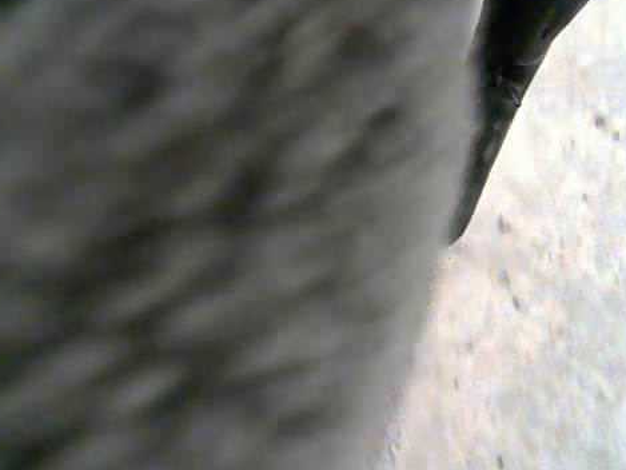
what depth is pixel (490, 275) at
No need to be exact. 51 centimetres.
Pixel (577, 437) is how far from the camera? No need to be exact. 46 centimetres.
Report the depth value at pixel (549, 198). No need to be exact. 56 centimetres.
Distance of pixel (611, 43) from the lens? No need to be exact. 66 centimetres.
For this image, determine the depth of pixel (598, 429). No need to be exact. 47 centimetres.
Is pixel (582, 289) more than 29 centimetres from where the picture was taken? Yes.
